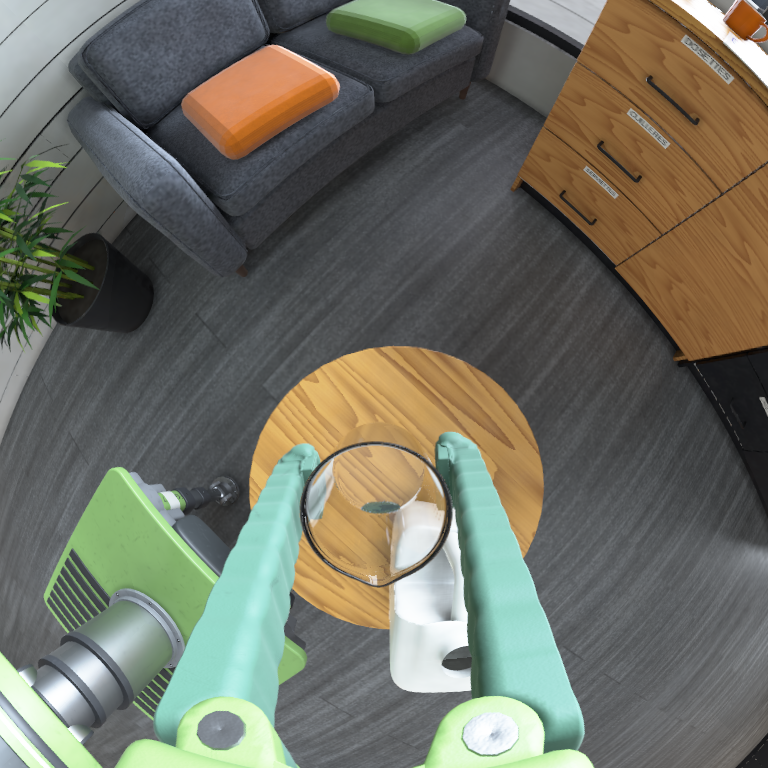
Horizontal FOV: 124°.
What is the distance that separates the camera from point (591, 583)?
0.975m

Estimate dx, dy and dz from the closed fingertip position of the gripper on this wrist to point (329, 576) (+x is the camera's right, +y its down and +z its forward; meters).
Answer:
(-0.085, 0.257, 0.286)

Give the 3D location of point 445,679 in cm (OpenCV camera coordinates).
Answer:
(6.2, 30.0, 26.8)

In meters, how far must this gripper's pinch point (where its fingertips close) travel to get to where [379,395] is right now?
0.311

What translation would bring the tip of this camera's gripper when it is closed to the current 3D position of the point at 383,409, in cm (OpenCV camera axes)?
(0.3, -1.8, 30.6)

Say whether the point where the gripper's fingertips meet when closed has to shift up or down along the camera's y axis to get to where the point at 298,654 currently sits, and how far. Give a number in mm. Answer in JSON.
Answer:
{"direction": "down", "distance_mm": 424}

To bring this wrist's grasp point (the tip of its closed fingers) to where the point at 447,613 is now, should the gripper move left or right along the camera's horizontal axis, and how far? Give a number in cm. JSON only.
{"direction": "right", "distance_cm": 6.7}

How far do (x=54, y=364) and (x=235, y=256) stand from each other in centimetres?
108.4

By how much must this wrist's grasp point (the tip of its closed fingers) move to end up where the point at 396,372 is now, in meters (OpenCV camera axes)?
(0.023, -0.074, 0.311)

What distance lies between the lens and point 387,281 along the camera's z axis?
1.063 metres

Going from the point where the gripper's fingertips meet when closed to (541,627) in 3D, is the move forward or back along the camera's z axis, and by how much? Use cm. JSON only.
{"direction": "back", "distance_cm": 16.5}

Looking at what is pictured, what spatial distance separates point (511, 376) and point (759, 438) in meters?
1.078

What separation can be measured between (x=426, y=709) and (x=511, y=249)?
1.717m

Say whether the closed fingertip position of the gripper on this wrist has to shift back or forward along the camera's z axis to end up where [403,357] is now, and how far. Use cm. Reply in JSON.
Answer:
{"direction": "forward", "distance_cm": 31.2}

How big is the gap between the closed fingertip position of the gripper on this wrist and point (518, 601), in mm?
158

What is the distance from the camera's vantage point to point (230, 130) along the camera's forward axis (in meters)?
0.559

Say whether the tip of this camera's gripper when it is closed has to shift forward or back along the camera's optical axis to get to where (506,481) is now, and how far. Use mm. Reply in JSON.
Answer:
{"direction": "forward", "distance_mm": 295}

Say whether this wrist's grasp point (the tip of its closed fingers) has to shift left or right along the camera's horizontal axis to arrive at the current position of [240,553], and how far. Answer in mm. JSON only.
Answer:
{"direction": "left", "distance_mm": 46}

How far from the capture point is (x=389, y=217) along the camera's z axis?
1081mm

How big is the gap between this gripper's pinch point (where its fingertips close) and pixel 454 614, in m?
0.180
